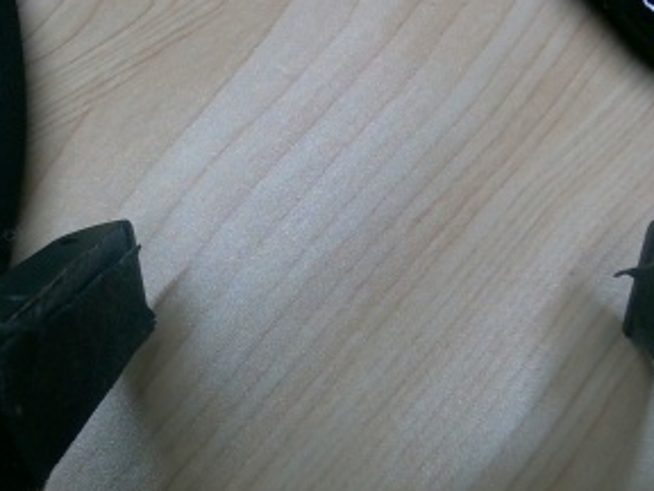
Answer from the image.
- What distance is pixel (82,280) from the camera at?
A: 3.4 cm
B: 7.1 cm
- B: 7.1 cm
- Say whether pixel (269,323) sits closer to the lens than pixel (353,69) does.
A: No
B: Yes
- B: Yes
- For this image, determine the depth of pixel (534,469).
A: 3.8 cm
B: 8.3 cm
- B: 8.3 cm
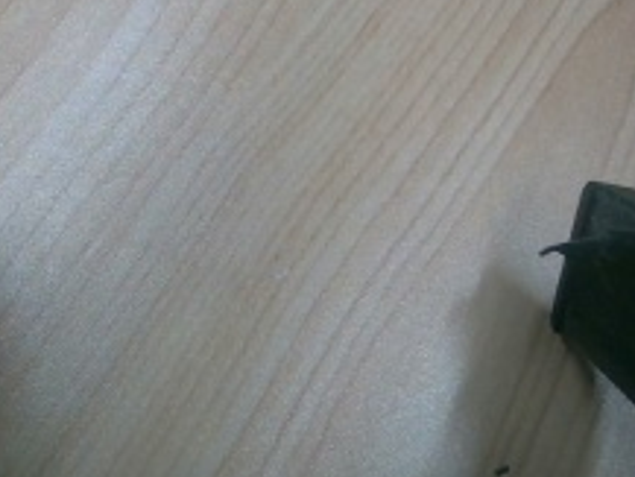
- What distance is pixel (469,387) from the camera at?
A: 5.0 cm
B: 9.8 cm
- B: 9.8 cm
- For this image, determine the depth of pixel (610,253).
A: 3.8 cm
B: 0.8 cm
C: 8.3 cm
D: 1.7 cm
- C: 8.3 cm
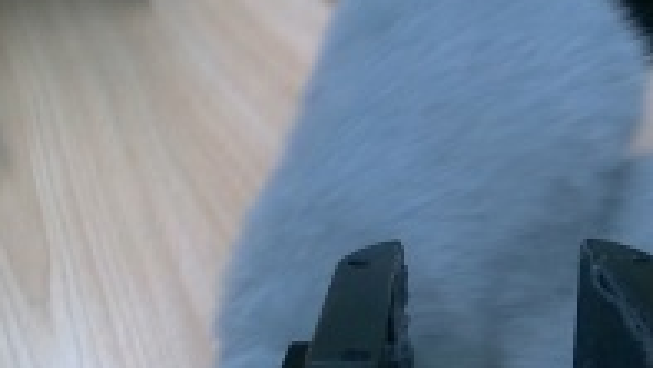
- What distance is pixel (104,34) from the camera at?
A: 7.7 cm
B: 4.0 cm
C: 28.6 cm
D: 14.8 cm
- C: 28.6 cm
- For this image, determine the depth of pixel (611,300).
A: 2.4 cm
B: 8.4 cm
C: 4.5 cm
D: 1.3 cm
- B: 8.4 cm
